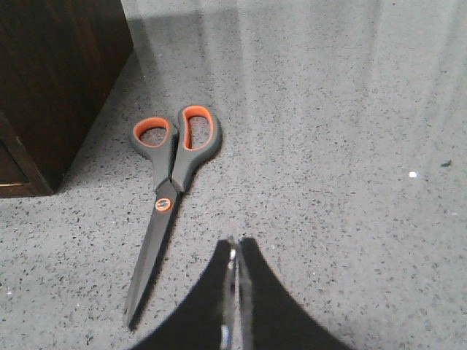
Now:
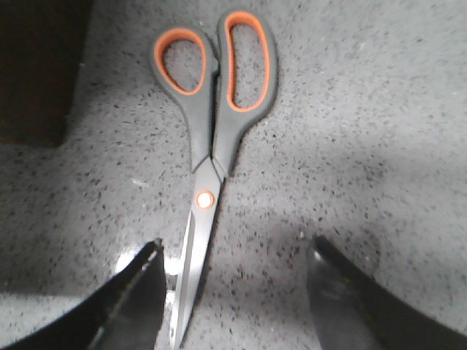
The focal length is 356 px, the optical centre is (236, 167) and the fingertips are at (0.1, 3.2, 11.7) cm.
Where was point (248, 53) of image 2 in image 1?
[200, 129]
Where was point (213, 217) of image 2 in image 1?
[169, 217]
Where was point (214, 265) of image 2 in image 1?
[170, 256]
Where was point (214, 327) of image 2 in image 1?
[169, 306]
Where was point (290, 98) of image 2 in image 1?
[231, 146]
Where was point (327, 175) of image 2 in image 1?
[263, 184]
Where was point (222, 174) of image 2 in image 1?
[178, 189]
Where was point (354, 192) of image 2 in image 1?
[287, 192]
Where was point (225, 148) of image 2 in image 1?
[181, 171]
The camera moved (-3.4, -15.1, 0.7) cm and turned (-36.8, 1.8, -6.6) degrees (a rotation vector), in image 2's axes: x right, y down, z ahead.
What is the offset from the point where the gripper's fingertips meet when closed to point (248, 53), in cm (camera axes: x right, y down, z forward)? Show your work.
In image 1: (200, 129)
Lens distortion: small
Without the rotation = (200, 129) rotated by (36.8, -1.8, 6.6) degrees = (196, -171)
Parallax in y = -171 - 53 = -224 px
Pixels from centre = -171 - 167 = -338 px
Depth = (focal length × move down - pixels from centre × move ahead) / parallax = (356 × (-15.1) - (-338) × 0.7) / (-224) = (-5375.6 - (-236.6)) / (-224) = -5139 / (-224) = 22.9 cm
Right of the camera = (x - centre x) × depth / focal length = (248 - 236) × 22.9 / 356 = 0.8 cm
Down from the camera = (y - centre y) × depth / focal length = (53 - 167) × 22.9 / 356 = -7.3 cm
Offset = (right, down, depth) - fingertips = (0.8, -7.3, 22.9) - (0.1, 3.2, 11.7) = (0.7, -10.5, 11.2) cm
If I closed now, would that point be between the fingertips? no
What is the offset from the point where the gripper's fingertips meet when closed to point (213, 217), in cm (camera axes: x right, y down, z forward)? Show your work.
In image 1: (169, 217)
Lens distortion: small
Without the rotation = (169, 217) rotated by (36.8, -1.8, 6.6) degrees = (156, -40)
Parallax in y = -40 - 217 = -257 px
Pixels from centre = -40 - 167 = -207 px
Depth = (focal length × move down - pixels from centre × move ahead) / parallax = (356 × (-15.1) - (-207) × 0.7) / (-257) = (-5375.6 - (-144.9)) / (-257) = -5230.7 / (-257) = 20.4 cm
Right of the camera = (x - centre x) × depth / focal length = (213 - 236) × 20.4 / 356 = -1.3 cm
Down from the camera = (y - centre y) × depth / focal length = (217 - 167) × 20.4 / 356 = 2.9 cm
Offset = (right, down, depth) - fingertips = (-1.3, 2.9, 20.4) - (0.1, 3.2, 11.7) = (-1.4, -0.3, 8.7) cm
If I closed now, would that point be between the fingertips? no
